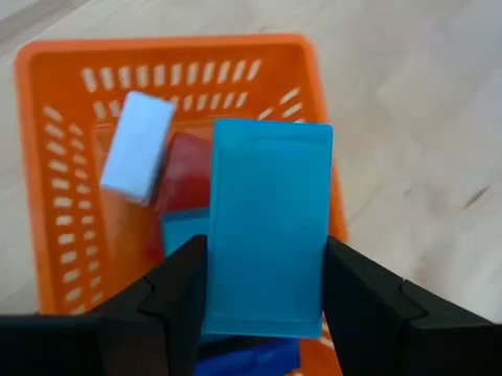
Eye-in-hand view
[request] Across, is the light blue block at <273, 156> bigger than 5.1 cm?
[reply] No.
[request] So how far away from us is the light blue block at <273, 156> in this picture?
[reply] Looks like 9.4 cm.
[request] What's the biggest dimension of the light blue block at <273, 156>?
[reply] around 6.0 cm
